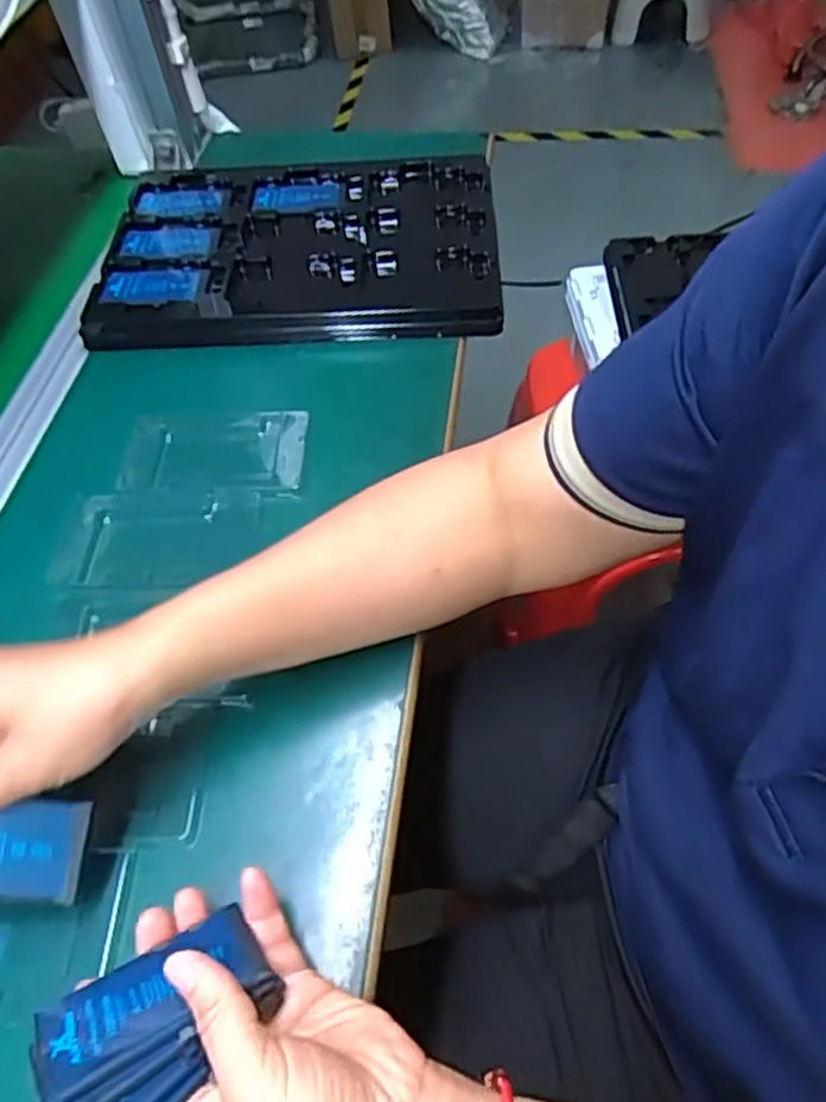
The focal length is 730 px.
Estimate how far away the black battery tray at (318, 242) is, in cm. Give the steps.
Edges: (102, 266), (499, 250)
True span ≈ 34.7 cm
Span in pixels = √((499 − 102)² + (266 − 250)²) = 397 px
Distance from the camera = focal length × true span ÷ span in pixels = 730 × 34.7 ÷ 397 = 63.8 cm
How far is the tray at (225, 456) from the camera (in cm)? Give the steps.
Edges: (126, 452), (305, 452)
True span ≈ 12.7 cm
Span in pixels = 305 − 126 = 179 px
Distance from the camera = focal length × true span ÷ span in pixels = 730 × 12.7 ÷ 179 = 51.8 cm
